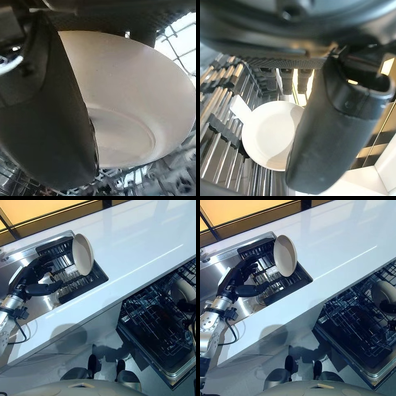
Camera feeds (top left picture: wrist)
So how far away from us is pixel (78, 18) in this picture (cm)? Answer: Around 7.9 centimetres.
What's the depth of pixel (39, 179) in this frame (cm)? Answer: Somewhere near 7.4 centimetres.
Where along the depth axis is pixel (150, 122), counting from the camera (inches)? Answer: It's 4.6 inches away.
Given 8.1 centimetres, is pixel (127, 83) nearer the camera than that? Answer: Nope.
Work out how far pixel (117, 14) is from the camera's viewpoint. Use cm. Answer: Pixel (117, 14) sits about 6.5 centimetres away.
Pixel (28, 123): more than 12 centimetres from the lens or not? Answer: Nope.
